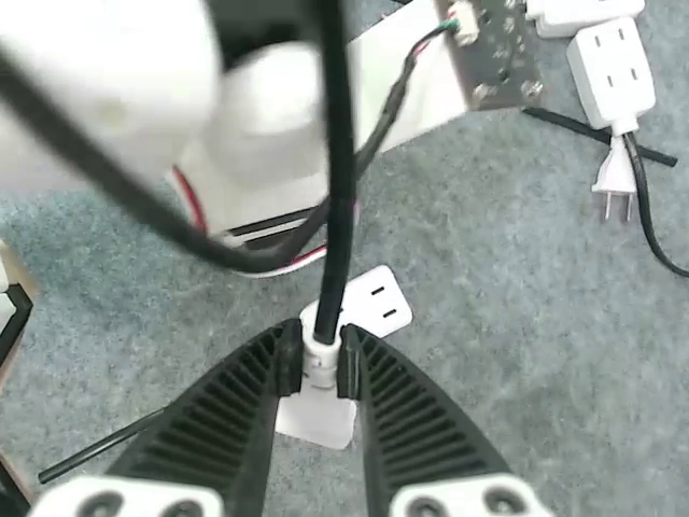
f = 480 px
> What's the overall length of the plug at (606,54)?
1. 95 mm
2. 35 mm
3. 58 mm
3
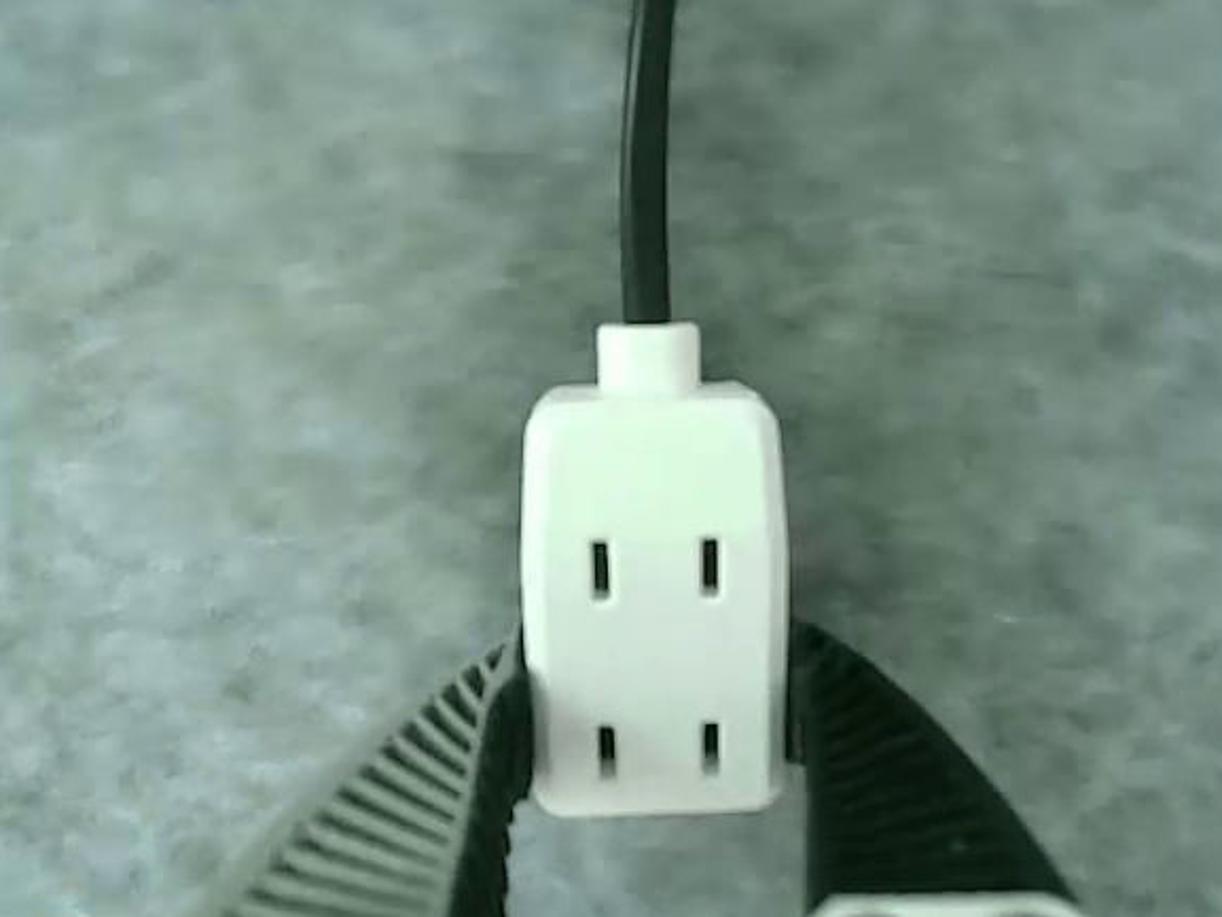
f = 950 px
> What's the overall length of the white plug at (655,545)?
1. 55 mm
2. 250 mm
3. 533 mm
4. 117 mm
1
